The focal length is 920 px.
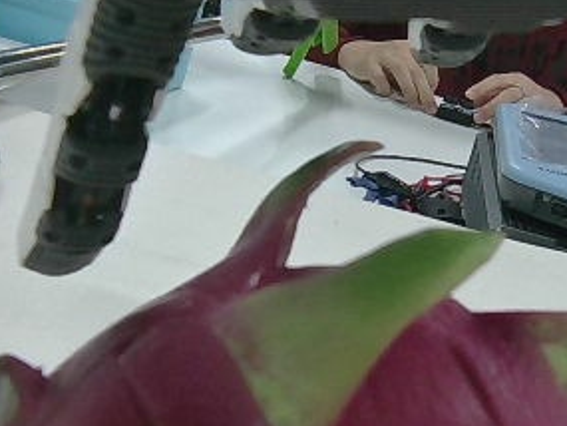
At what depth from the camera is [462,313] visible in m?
0.160

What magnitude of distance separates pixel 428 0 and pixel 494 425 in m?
0.074

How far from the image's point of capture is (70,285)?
345 millimetres

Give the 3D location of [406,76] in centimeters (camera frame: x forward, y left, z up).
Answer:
(106.9, -14.4, 15.9)

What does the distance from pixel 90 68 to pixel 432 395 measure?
72 millimetres

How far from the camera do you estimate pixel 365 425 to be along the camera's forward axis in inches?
5.36

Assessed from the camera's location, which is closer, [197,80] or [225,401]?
[225,401]

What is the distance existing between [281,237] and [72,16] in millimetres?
559

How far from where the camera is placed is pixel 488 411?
14.6 cm

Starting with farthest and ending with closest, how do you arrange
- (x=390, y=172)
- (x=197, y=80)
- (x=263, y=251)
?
(x=197, y=80) → (x=390, y=172) → (x=263, y=251)

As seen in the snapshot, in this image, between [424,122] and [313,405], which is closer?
[313,405]

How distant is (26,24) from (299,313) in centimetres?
62.8

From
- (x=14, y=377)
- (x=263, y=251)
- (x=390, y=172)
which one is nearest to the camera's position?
(x=14, y=377)

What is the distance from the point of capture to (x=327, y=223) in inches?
17.84

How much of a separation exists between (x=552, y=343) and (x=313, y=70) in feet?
3.251

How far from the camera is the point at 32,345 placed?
305 mm

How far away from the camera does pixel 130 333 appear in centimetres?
15.4

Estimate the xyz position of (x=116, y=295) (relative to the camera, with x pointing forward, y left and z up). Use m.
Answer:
(0.346, 0.061, -0.031)

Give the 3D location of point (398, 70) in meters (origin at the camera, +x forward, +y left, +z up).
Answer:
(1.077, -0.136, 0.167)

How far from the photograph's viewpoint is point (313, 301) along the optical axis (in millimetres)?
135

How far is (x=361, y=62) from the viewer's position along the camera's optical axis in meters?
1.122

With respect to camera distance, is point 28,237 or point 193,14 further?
point 28,237
